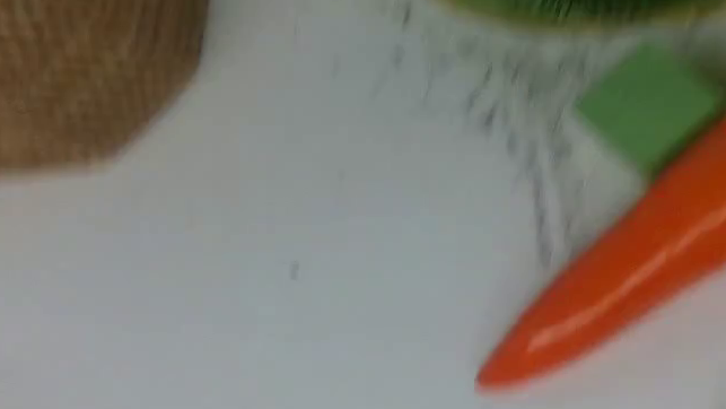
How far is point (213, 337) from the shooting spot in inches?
15.80

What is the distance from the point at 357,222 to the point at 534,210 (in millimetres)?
70

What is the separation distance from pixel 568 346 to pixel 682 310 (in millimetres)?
41

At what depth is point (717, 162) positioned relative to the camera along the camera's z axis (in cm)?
29.0

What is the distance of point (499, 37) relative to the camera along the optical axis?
1.249 ft

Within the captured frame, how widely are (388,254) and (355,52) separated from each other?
0.283ft

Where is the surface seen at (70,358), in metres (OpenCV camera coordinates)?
(-0.120, 0.064, 0.432)

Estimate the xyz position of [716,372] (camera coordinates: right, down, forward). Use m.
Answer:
(0.110, 0.052, 0.310)

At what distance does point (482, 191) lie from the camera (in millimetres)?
365

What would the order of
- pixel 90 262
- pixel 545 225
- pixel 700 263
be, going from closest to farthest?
pixel 700 263 < pixel 545 225 < pixel 90 262

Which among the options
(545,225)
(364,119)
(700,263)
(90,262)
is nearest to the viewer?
(700,263)

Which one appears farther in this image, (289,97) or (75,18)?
(289,97)

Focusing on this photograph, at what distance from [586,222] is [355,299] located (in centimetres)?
9.0

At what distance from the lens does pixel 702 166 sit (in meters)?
0.29

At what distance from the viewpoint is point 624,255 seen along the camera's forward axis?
301 mm

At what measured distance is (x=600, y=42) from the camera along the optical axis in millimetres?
361

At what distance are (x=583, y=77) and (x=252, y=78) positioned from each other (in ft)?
0.46

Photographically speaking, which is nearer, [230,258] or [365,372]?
[365,372]

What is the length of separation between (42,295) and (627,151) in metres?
0.26

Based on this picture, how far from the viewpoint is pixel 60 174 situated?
46.3 cm

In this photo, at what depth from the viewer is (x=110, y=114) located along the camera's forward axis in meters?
0.42

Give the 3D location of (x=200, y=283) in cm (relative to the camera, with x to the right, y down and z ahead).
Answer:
(-6.4, 3.1, 41.1)

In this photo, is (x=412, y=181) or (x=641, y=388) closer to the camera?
(x=641, y=388)
